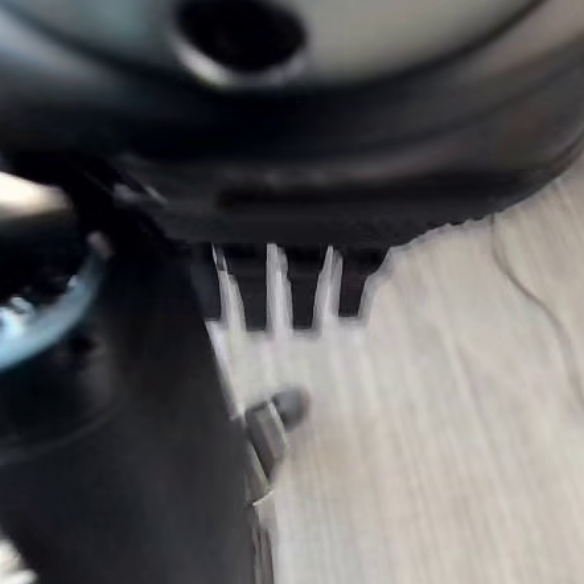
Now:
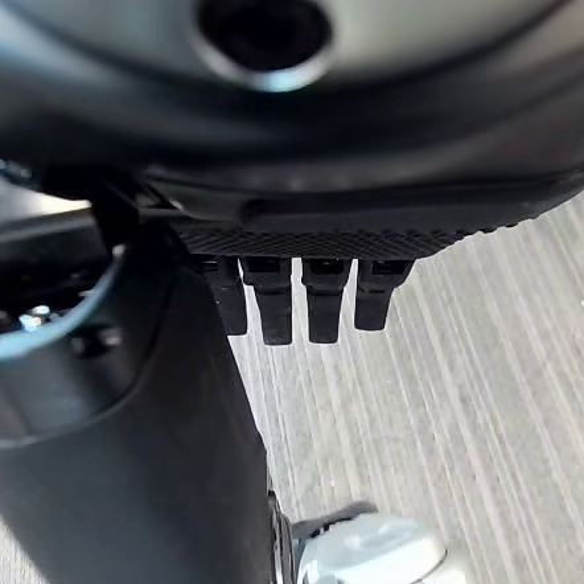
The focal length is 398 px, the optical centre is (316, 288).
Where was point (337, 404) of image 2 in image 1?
hidden
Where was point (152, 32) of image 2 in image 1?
moved
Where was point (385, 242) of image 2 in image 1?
on the gripper
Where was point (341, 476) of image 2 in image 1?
hidden
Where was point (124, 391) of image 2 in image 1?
on the gripper
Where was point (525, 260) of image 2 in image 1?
hidden
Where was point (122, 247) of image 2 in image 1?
on the gripper
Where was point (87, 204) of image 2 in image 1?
moved
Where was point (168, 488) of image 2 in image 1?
on the gripper
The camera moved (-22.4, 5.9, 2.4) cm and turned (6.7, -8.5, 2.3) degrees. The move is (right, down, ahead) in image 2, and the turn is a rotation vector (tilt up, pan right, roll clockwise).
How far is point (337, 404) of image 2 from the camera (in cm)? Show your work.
Match in image 1: hidden, so can't triangulate
Depth by eye ≈ 63.3 cm
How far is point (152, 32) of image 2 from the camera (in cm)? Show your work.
Match in image 1: it moved, so can't triangulate
Depth by eye ≈ 4.0 cm
